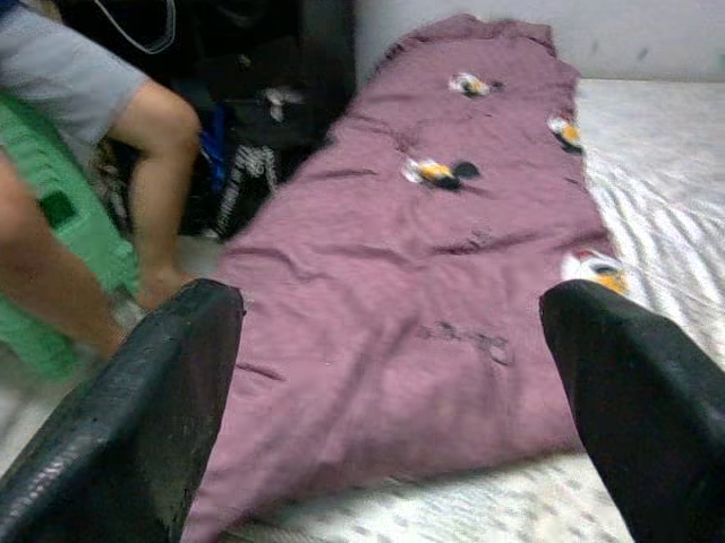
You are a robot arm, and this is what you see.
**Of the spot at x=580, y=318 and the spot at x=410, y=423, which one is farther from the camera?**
the spot at x=410, y=423

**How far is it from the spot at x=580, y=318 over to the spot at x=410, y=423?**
26 cm

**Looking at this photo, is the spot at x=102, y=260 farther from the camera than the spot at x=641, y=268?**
yep

